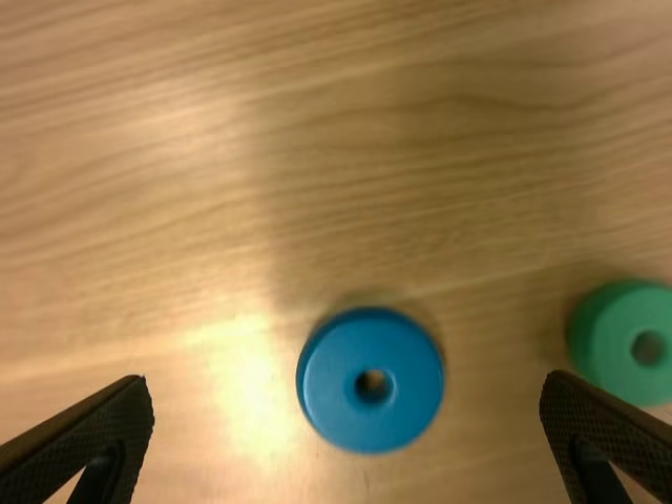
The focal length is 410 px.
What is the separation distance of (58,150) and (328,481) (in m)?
0.205

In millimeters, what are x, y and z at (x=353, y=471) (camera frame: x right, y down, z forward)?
(7, 111, 204)

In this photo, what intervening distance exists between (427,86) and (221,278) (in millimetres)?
132

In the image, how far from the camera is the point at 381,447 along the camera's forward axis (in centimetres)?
18.4

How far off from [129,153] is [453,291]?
165 millimetres

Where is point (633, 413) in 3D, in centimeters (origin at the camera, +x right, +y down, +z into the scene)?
(4.7, 2.6, 6.5)

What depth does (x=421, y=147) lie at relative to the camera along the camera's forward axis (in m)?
0.191

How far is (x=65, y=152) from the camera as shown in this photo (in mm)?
190

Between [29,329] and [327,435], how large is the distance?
0.497 feet

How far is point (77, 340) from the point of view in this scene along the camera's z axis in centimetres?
19.7

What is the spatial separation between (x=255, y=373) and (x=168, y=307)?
2.07 inches

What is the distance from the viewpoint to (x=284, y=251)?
195 mm

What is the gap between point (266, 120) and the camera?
7.46 inches

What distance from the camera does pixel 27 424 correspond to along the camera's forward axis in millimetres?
200

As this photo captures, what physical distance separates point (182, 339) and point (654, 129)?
246 mm

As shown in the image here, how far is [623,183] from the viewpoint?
193 mm

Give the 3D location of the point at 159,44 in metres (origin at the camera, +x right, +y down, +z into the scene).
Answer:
(-0.082, -0.094, 0.186)

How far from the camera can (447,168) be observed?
0.630 ft
